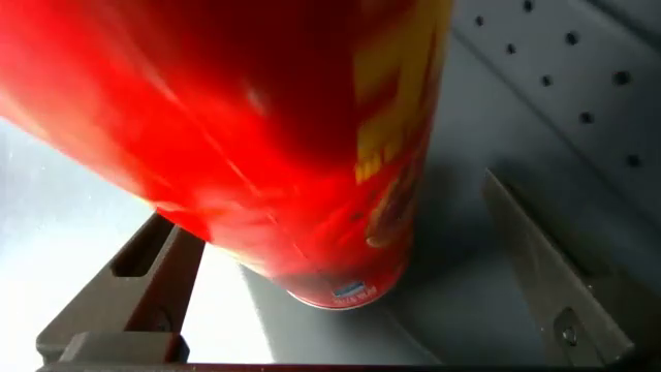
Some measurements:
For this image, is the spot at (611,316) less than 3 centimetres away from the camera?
no
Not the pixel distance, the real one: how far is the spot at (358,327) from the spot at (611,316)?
10.2 centimetres
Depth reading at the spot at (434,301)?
15.1 centimetres
